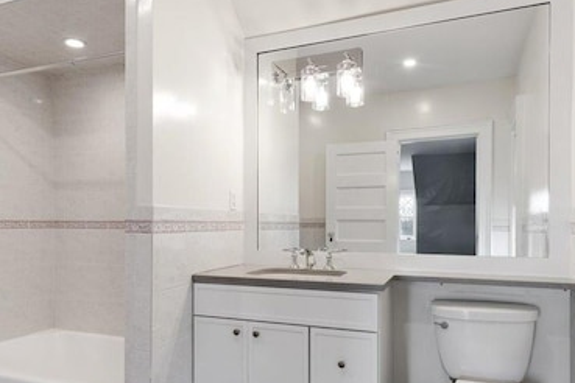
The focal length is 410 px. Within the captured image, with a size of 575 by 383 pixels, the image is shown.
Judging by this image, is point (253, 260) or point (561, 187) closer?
point (561, 187)

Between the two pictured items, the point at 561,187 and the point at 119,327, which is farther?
the point at 119,327

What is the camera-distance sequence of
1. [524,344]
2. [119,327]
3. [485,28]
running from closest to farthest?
1. [524,344]
2. [485,28]
3. [119,327]

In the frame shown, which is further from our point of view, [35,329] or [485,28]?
[35,329]

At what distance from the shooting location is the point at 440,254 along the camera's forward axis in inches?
83.7

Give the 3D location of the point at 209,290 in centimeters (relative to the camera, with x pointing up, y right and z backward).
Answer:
(-48, -38, -196)

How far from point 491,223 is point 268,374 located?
1316 mm

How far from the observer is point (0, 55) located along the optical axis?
2.78m

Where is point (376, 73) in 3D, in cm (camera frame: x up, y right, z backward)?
(64, 49, -233)

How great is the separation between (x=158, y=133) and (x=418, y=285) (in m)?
1.50

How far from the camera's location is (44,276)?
295cm

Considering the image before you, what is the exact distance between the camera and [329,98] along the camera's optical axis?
243 centimetres

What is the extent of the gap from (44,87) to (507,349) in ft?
11.1

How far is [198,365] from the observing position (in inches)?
76.4

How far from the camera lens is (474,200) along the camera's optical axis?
210 centimetres

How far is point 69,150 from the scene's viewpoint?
3065 millimetres

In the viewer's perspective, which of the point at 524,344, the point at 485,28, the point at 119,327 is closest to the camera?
the point at 524,344

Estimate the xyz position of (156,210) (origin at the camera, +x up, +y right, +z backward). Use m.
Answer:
(-0.09, -0.56, -1.75)

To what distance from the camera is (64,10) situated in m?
2.16

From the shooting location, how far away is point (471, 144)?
2132 mm

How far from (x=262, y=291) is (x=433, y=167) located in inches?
43.7

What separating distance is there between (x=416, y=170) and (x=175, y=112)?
4.14 ft

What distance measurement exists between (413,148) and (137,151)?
139 cm
